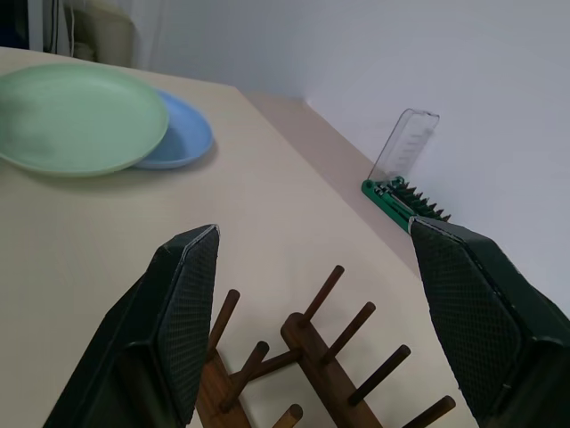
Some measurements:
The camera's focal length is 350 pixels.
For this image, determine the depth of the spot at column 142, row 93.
47.8 cm
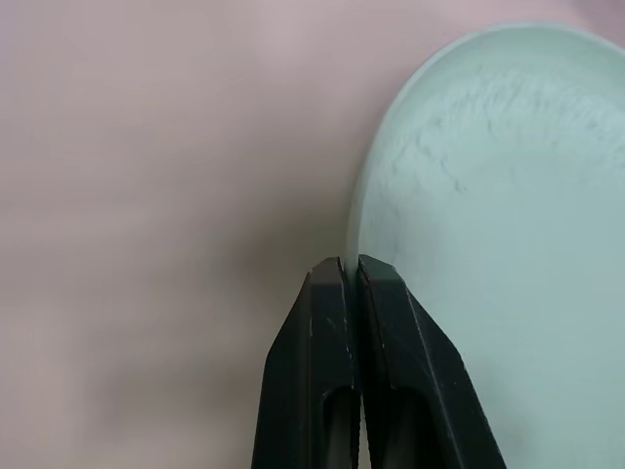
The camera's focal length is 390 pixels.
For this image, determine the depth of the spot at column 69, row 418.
9.3 cm
